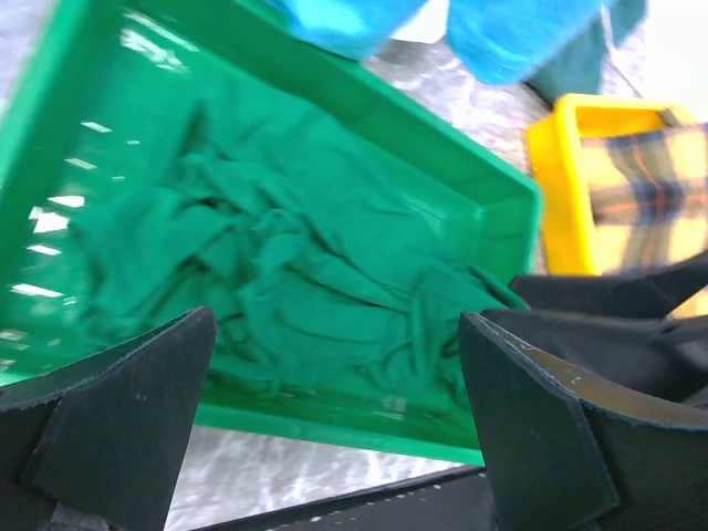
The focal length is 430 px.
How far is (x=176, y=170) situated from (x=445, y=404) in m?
0.281

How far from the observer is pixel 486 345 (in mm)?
120

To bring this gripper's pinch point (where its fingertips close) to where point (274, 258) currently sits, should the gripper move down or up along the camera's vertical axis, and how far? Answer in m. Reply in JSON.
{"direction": "up", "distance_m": 0.024}

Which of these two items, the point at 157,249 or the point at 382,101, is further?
the point at 382,101

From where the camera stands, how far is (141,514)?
3.94 inches

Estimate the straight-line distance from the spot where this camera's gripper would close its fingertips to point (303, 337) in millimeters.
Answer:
155

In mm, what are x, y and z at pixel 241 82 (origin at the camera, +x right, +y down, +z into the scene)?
(-79, -132, 307)

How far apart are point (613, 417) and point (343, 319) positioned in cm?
25.1

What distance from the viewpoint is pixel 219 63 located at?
0.300m

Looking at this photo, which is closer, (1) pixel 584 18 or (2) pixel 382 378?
(1) pixel 584 18

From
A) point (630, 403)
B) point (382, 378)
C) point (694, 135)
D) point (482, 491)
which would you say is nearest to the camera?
point (630, 403)

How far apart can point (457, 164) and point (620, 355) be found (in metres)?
0.227

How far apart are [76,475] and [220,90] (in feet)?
0.897

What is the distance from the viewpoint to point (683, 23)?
654 mm

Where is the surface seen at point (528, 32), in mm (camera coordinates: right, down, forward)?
(79, -106, 192)

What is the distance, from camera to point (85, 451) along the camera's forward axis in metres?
0.079

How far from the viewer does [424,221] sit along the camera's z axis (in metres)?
0.378

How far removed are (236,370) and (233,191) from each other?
10.8 cm

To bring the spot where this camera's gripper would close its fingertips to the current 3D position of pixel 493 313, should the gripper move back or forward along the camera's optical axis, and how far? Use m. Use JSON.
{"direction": "forward", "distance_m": 0.067}

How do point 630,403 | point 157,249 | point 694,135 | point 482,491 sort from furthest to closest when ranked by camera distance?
point 694,135 > point 482,491 > point 157,249 > point 630,403

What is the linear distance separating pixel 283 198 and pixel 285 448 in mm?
182

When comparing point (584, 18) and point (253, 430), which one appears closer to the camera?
point (584, 18)

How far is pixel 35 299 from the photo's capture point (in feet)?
0.793

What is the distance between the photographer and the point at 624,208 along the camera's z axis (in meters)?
0.463

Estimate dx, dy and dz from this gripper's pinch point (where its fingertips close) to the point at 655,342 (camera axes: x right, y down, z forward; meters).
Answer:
(0.128, 0.012, 0.023)

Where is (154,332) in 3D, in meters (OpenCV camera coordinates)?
(-0.054, 0.017, 0.117)

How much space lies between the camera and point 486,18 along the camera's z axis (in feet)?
0.654
